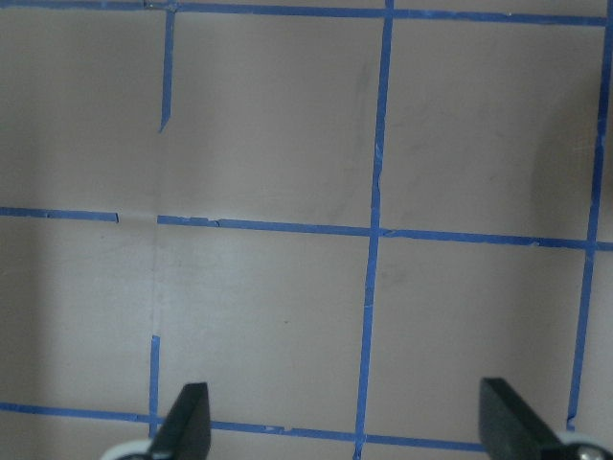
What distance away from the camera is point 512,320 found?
1.633 feet

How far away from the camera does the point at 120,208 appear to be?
1.698 ft

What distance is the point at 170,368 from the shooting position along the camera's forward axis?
1.731ft

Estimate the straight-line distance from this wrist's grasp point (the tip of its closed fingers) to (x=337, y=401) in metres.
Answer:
0.39

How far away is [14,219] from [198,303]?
24.2cm

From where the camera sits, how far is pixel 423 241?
1.633 ft

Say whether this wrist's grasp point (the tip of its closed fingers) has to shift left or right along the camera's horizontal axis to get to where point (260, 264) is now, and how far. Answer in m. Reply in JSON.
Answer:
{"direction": "left", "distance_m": 0.067}

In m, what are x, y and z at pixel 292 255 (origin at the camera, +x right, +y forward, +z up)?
(-0.018, 0.508, -0.029)

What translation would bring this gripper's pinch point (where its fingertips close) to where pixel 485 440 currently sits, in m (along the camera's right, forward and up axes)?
(0.044, -0.019, -0.009)

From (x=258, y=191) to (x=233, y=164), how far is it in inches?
1.63

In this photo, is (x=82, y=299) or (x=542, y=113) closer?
(x=542, y=113)

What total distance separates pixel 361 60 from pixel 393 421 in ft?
1.34

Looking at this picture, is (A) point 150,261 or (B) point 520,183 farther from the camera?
(A) point 150,261

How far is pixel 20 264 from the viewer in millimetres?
531

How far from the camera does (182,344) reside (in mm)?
525

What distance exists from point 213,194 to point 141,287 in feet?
0.46

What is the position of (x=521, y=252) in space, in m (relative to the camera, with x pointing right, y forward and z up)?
(0.235, 0.492, -0.025)

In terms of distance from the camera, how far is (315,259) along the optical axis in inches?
19.96

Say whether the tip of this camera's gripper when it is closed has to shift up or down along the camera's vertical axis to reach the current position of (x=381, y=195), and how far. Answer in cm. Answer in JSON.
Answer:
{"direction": "up", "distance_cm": 9.6}

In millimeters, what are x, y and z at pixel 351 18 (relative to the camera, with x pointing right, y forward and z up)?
(47, 486, 231)

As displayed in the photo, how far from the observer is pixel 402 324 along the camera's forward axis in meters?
0.51

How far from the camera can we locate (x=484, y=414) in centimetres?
14.1

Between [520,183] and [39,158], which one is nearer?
[520,183]

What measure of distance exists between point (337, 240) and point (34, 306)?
37.2 centimetres

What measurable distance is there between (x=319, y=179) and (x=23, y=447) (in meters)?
0.49
